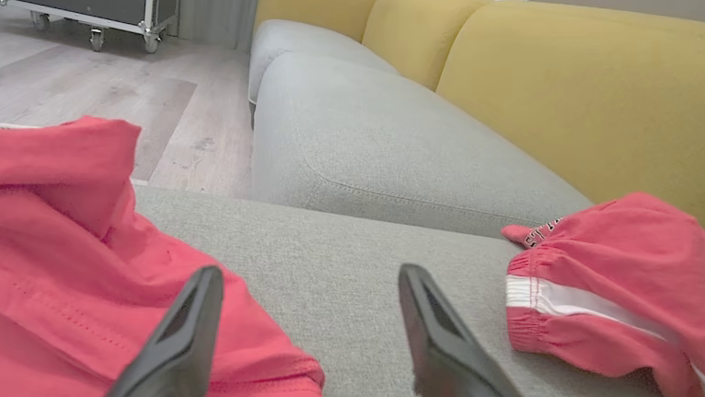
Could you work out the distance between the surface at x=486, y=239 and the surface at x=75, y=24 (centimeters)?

288.4 centimeters

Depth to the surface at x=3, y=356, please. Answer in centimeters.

13.7 centimeters

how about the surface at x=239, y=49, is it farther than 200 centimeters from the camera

Yep

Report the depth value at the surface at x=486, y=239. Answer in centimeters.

44.0 centimeters

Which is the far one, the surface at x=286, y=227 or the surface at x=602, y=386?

The surface at x=286, y=227

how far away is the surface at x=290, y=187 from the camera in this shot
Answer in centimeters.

63.6 centimeters

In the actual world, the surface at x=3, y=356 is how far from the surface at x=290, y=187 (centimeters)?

50.5 centimeters

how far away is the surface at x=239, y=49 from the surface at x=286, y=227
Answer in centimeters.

328.5 centimeters

